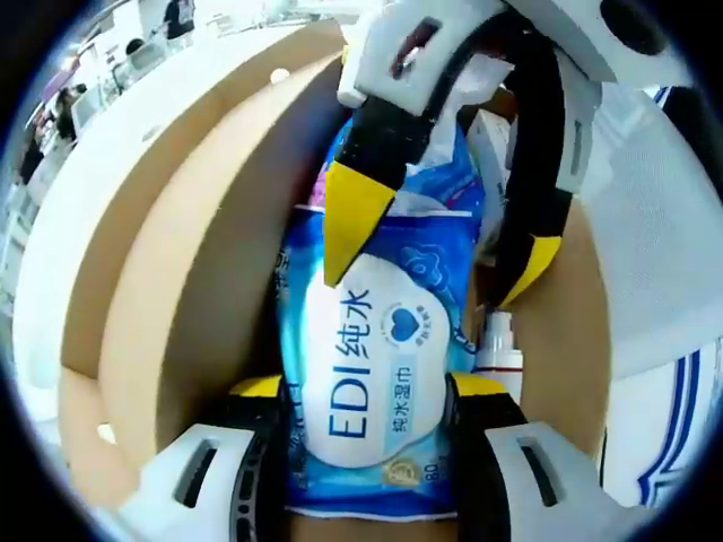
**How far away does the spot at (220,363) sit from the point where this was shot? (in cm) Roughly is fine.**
The spot at (220,363) sits about 7 cm away.

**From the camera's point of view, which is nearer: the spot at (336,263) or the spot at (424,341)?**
Looks like the spot at (336,263).

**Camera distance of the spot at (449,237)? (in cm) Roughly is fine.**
It's 12 cm away.

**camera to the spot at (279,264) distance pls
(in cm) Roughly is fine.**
11 cm or so.

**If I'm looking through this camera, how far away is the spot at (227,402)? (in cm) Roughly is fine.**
Maybe 7 cm.

